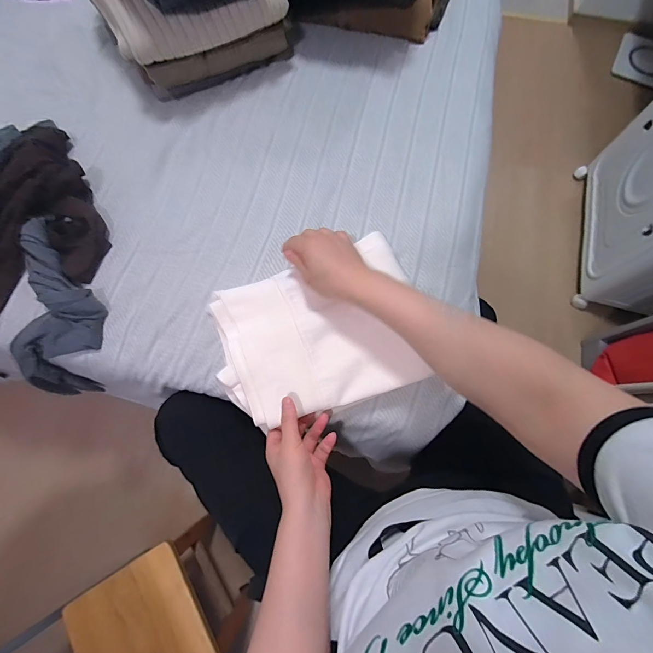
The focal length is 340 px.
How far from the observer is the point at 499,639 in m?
0.20

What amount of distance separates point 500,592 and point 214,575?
0.84 meters

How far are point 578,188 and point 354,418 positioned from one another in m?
1.38

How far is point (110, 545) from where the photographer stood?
3.100 feet

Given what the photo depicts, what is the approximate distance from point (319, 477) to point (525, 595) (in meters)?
0.24

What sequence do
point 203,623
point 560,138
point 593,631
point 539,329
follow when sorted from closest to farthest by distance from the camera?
point 593,631 < point 203,623 < point 539,329 < point 560,138

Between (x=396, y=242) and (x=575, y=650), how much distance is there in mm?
511

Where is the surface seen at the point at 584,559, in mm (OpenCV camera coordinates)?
(161, 145, 212)

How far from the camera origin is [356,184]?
2.034ft

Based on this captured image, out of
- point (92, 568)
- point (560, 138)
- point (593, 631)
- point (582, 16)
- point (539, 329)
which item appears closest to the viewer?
point (593, 631)

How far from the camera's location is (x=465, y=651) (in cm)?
19.4

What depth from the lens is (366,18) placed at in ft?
2.42

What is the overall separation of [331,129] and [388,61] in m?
0.23

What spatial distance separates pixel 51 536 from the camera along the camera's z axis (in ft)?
3.08

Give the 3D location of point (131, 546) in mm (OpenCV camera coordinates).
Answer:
(-541, 611, 946)

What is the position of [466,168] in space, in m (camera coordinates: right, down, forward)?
(0.257, -0.292, 0.628)

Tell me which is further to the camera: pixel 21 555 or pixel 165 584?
pixel 21 555

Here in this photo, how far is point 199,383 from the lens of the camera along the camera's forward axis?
53.5cm

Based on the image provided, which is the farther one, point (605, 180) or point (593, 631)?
point (605, 180)

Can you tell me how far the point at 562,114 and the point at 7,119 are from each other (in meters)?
1.93

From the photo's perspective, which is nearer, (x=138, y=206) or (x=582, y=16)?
(x=138, y=206)

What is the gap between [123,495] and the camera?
3.293 ft

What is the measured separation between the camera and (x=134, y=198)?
608 millimetres
